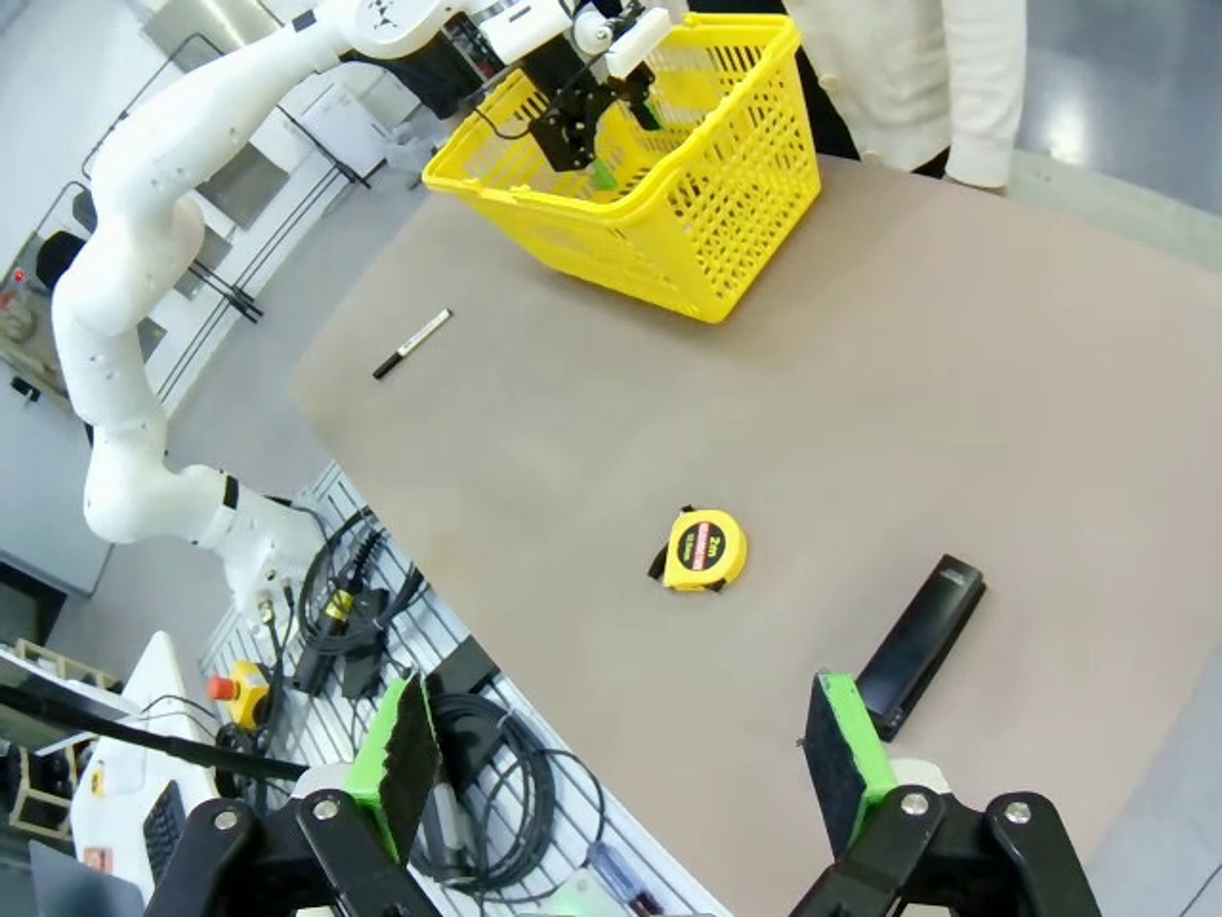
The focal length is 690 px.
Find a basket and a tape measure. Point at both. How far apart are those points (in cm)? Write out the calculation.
Basket: at (711, 191), depth ~ 51.0 cm
Tape measure: at (701, 554), depth ~ 49.9 cm
Offset in the image plane ~ 28.0 cm
Depth offset = 51.0 - 49.9 = 1.1 cm
Distance = sqrt(offset in the image plane**2 + depth offset**2) = sqrt(28.0**2 + 1.1**2) = 28.0 cm
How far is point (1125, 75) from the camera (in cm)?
147.9
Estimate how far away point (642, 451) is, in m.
0.602
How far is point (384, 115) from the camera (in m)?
3.826
